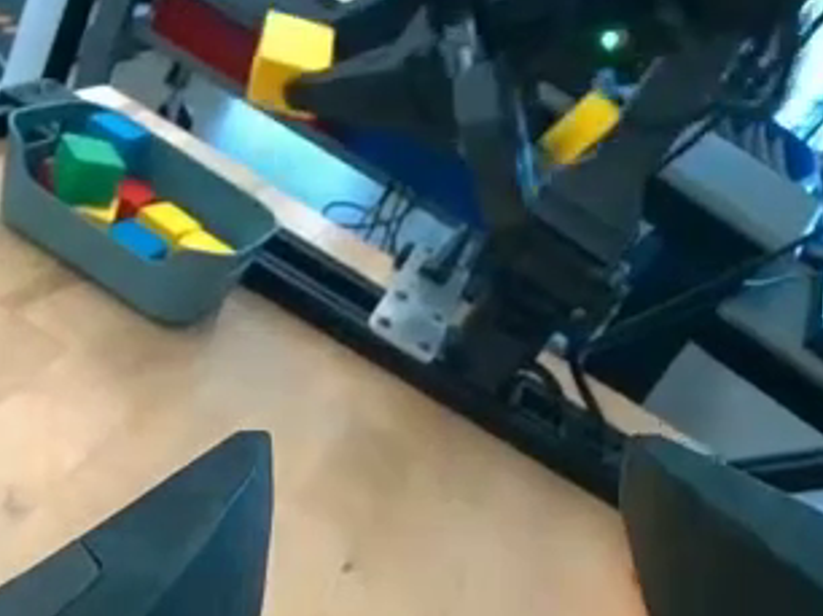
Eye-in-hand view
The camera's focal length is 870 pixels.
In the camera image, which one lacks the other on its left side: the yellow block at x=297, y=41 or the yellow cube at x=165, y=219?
the yellow cube
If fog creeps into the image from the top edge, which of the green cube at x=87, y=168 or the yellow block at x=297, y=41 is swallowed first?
the yellow block
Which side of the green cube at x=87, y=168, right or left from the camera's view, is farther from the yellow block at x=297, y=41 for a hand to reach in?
left
